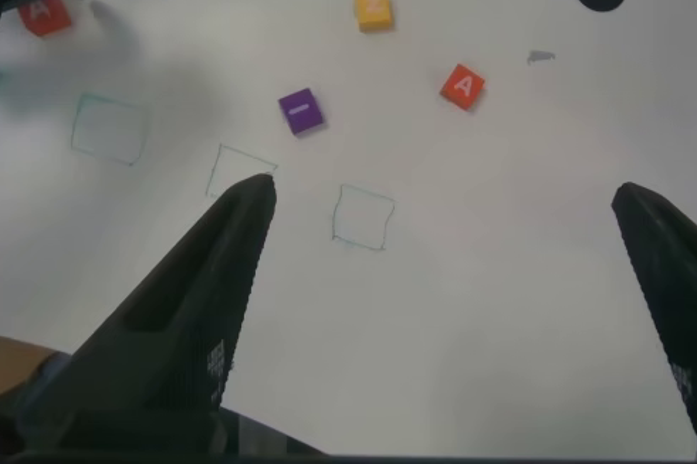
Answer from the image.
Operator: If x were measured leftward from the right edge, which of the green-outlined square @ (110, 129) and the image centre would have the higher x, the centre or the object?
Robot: the object
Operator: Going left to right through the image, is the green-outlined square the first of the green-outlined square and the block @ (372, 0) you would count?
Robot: yes
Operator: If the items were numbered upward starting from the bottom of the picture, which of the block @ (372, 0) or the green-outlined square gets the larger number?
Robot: the block
